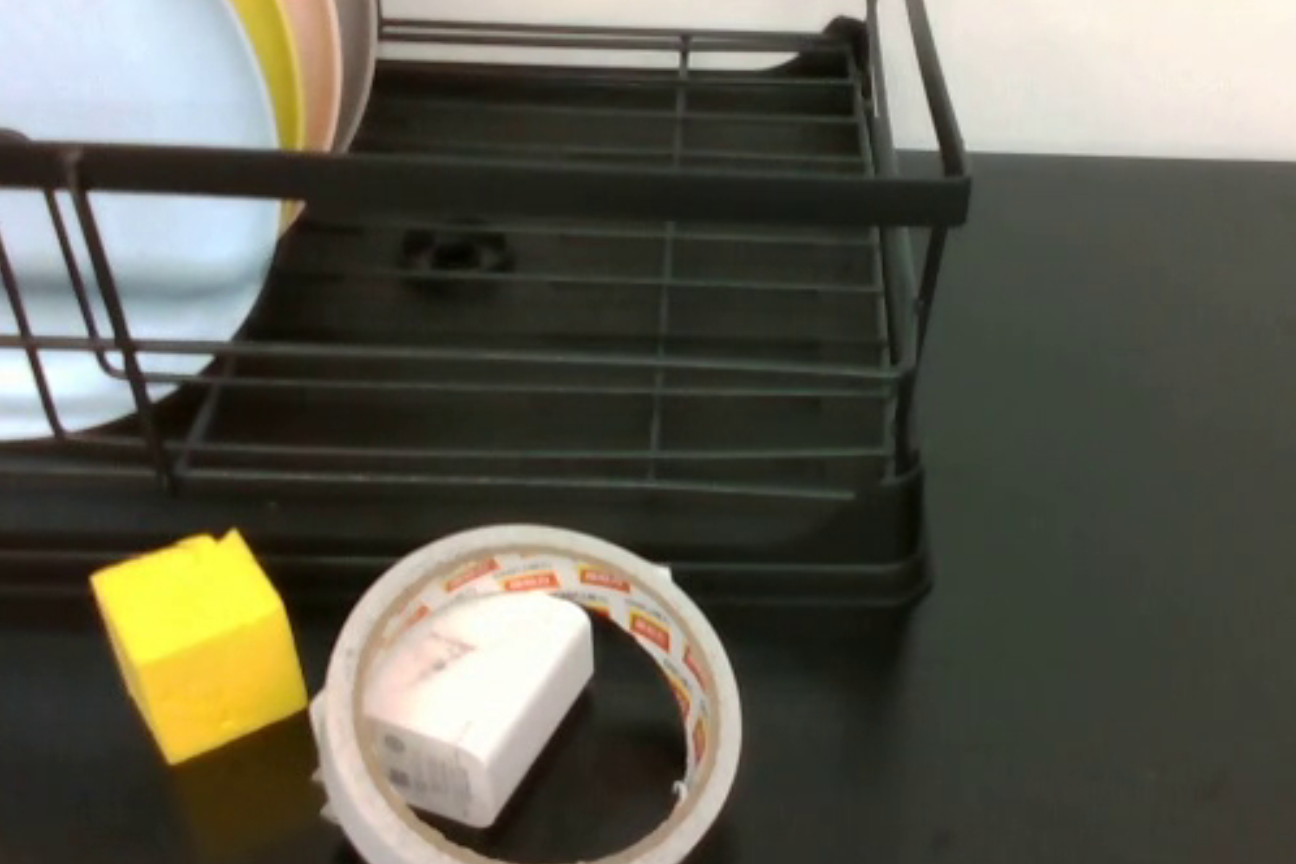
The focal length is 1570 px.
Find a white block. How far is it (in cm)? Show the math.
Position in the image: (472, 709)
Opposite edges: (396, 640), (547, 742)
Apparent span = sqrt((547 - 396)^2 + (742 - 640)^2) = 182 px
Actual span: about 4.3 cm
Depth = focal length * actual span / apparent span = 1570 * 4.3 / 182 = 37.1 cm
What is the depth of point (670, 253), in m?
0.562
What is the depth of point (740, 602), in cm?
44.1
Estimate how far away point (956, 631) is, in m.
0.442
